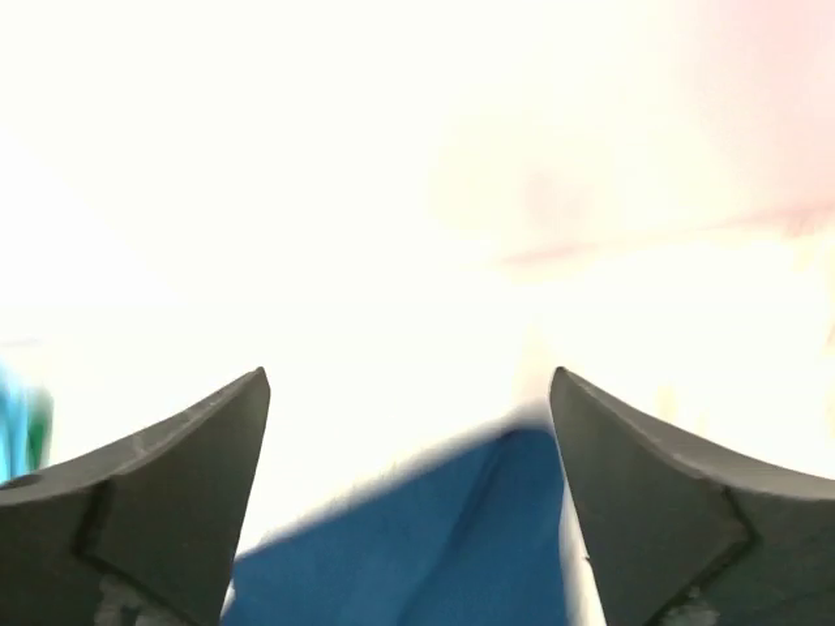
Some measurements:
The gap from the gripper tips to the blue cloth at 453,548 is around 15 cm.
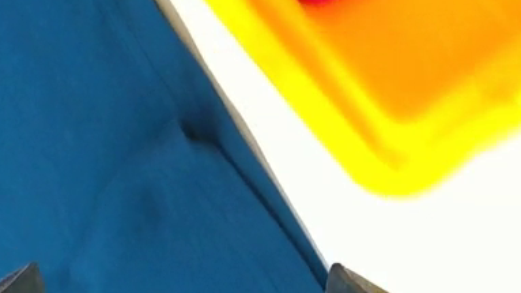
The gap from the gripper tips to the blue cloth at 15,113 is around 18 cm.
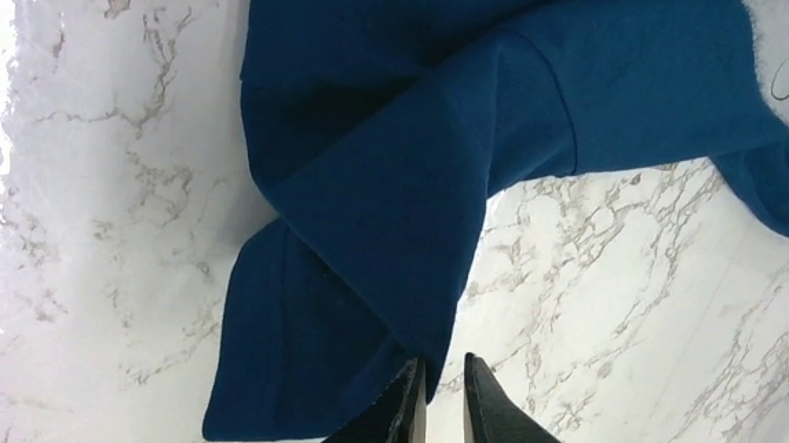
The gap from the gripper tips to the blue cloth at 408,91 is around 9 cm.
